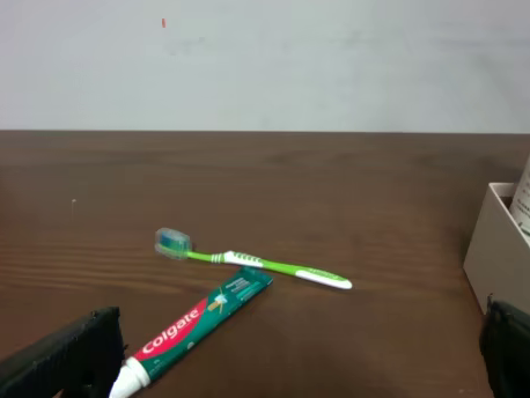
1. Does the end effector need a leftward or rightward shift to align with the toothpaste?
Left
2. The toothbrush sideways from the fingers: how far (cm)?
Left 11.7 cm
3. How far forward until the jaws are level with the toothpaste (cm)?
10.7 cm
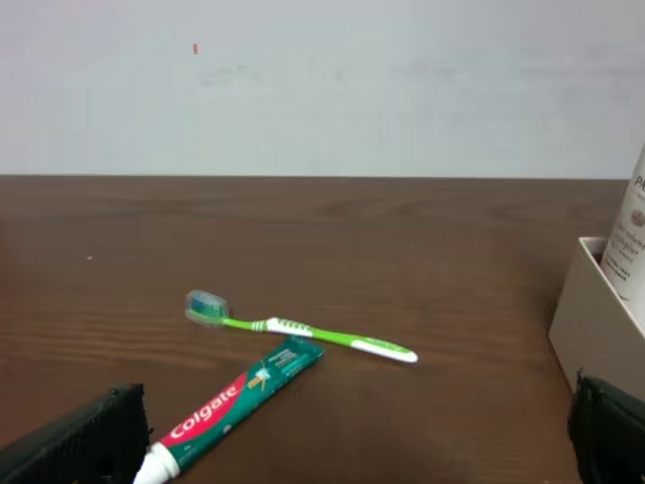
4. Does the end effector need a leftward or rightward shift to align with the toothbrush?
Left
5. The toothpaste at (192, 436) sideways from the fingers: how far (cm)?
Left 9.1 cm
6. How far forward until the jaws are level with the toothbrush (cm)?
22.8 cm
